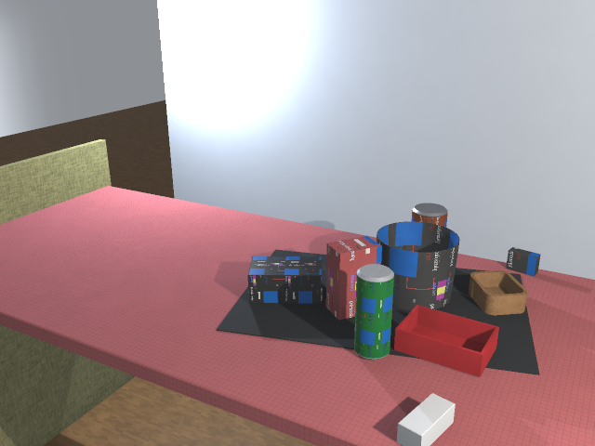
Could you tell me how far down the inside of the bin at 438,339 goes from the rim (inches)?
1.3 inches
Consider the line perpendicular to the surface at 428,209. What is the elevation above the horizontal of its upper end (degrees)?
88°
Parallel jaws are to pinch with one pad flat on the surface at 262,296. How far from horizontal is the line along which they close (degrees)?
0°
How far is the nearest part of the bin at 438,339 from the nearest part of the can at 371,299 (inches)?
0.3 inches
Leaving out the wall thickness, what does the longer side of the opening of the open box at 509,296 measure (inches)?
3.2 inches
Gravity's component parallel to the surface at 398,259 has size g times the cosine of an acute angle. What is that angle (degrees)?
2°
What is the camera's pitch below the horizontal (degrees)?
21°
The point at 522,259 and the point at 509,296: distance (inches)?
7.1 inches
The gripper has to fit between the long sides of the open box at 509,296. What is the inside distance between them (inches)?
2.4 inches
